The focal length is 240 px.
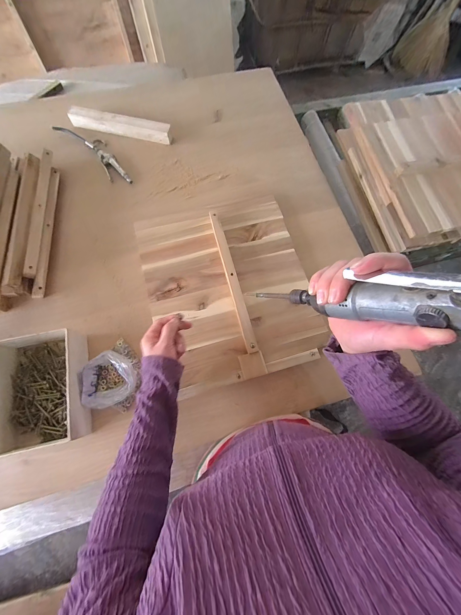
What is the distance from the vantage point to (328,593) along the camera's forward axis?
15.1 centimetres

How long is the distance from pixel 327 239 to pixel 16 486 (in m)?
0.790

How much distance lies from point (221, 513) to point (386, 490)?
13.9 centimetres

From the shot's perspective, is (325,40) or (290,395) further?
(325,40)

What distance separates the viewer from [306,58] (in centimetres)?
175.8

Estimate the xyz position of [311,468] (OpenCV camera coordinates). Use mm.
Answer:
(78, 154, 235)

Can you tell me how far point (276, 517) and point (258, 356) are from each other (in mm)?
288

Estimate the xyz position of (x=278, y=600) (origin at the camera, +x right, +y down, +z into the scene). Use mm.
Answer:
(30, 181, 151)

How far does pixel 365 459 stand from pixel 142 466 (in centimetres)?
26.8

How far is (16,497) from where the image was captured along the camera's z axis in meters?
0.428

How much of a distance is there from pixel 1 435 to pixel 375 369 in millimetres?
581

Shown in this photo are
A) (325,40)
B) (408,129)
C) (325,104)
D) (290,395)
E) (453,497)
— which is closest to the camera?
(453,497)

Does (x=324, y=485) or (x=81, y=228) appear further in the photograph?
(x=81, y=228)

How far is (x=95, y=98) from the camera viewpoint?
29.31 inches

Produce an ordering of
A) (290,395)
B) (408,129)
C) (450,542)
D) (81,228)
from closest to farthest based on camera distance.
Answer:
(450,542), (290,395), (81,228), (408,129)

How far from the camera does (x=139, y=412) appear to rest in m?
0.354

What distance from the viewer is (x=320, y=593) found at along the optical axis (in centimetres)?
15.1

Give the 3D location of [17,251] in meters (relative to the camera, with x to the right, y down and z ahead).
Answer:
(-0.448, -0.117, 0.513)

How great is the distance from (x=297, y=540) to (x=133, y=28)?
6.243ft

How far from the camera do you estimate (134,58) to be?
127.6 centimetres

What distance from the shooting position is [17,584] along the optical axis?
3.293ft

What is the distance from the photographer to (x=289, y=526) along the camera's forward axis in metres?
0.191

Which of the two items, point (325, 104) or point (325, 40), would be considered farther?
point (325, 40)
